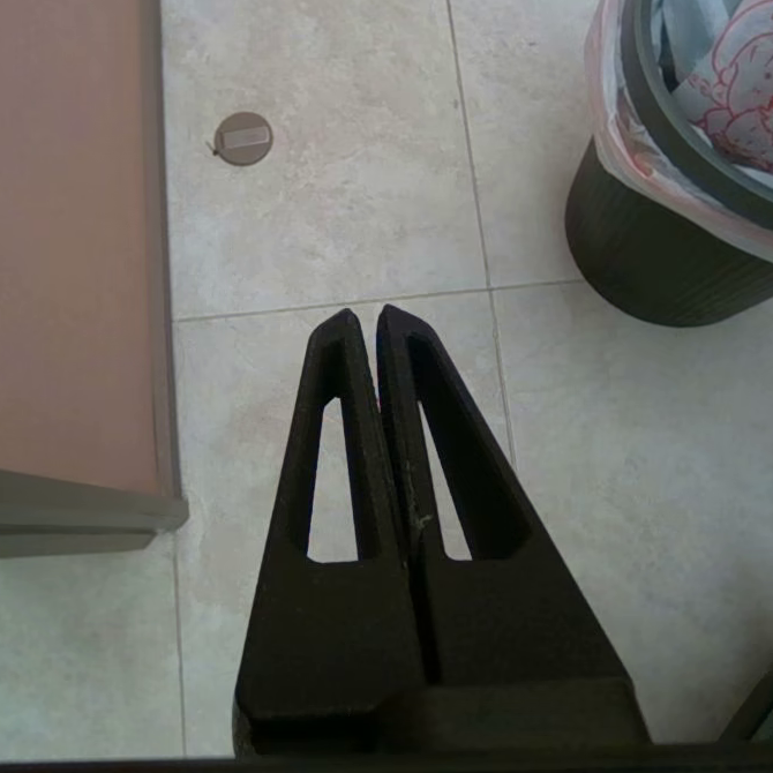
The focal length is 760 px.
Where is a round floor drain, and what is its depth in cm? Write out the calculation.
Location: (244, 134)
Edges: (215, 139), (271, 139)
Size in the image = 271 - 215 = 56 px
True size ≈ 5.8 cm
Distance from the camera = focal length × true size / size in the image = 760 × 5.8 / 56 = 78.7 cm
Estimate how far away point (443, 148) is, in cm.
74.1
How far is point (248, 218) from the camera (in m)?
0.745
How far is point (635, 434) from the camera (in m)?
0.662
